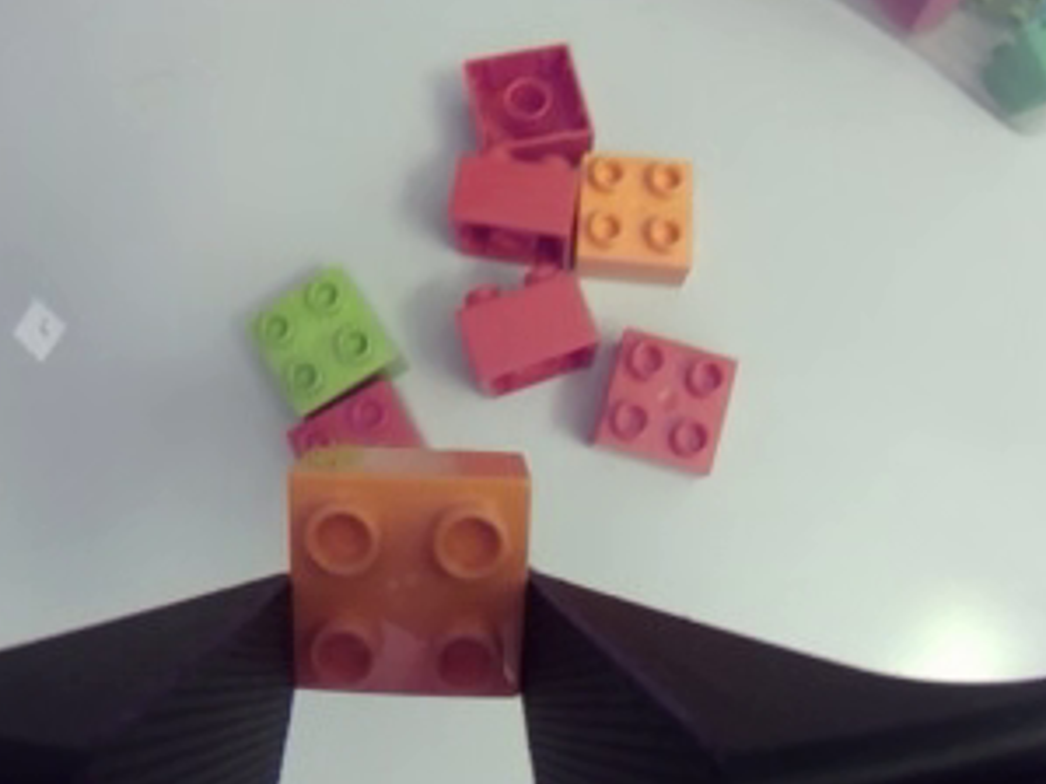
Q: need width of the green brick at (320,337)
A: About 3.1 cm.
Q: whats closer to the camera the orange brick at (404,512) or the red duplo brick at (529,323)
A: It looks like the orange brick is nearer.
Q: Estimate how far from the lens the green brick at (320,337) is.
A: Roughly 21.4 cm from the viewpoint.
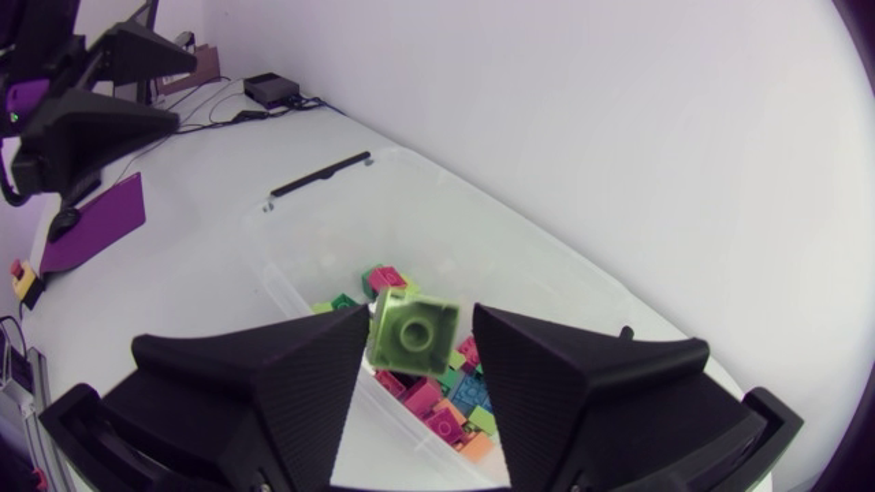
Q: whats closer to the camera the green brick at (414,319) or the magenta brick at (442,422)
A: It looks like the green brick is nearer.
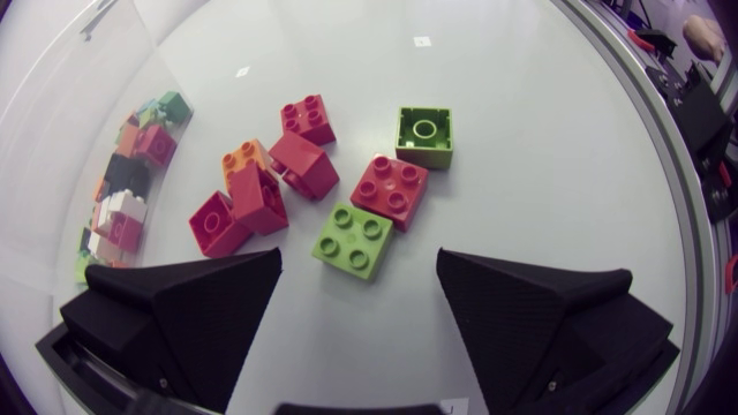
Q: whats closer to the camera the orange brick at (251,151) or the lime green duplo brick at (354,238)
A: It looks like the lime green duplo brick is nearer.
